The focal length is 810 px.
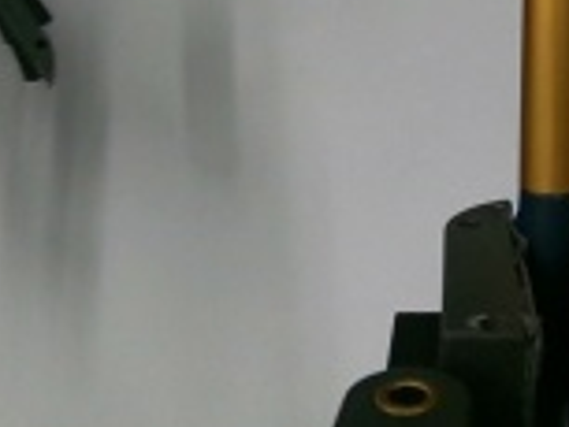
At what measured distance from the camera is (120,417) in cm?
30.0

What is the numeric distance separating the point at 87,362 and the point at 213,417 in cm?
5.5

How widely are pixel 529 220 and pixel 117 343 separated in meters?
0.244

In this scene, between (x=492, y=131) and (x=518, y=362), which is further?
(x=492, y=131)

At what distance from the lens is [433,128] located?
325 mm

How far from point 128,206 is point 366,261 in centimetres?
10.2

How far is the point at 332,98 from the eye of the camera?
0.344 metres

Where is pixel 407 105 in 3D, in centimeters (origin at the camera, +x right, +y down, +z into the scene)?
(5.1, -4.5, 33.4)

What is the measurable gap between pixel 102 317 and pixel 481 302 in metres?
0.260

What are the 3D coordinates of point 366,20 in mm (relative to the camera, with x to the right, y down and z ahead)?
(37, -86, 361)

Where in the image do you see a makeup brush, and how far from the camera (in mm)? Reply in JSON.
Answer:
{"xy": [559, 24], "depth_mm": 85}

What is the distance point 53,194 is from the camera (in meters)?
0.356

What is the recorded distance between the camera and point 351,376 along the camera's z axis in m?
0.284

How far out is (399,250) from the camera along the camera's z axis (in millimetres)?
302

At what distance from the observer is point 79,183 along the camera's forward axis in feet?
1.167

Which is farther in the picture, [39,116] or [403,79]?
[39,116]

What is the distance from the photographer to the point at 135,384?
305 millimetres

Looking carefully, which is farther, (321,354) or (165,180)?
(165,180)
